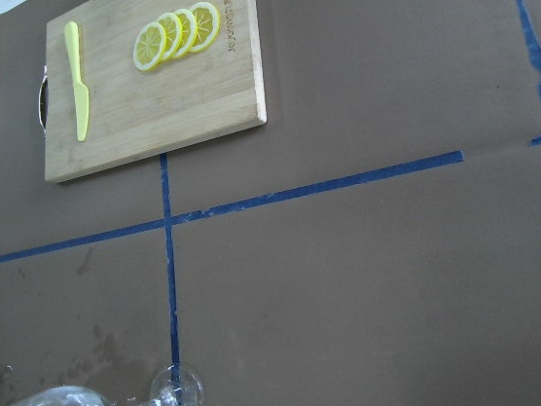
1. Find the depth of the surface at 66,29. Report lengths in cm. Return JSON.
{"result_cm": 62.4}
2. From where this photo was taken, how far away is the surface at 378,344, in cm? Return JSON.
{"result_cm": 39.5}
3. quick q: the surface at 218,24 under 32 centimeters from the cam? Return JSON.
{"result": false}
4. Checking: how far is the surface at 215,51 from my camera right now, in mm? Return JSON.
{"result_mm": 509}
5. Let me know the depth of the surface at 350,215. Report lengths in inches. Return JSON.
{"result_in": 16.7}
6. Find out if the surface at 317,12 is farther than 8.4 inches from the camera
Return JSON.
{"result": true}
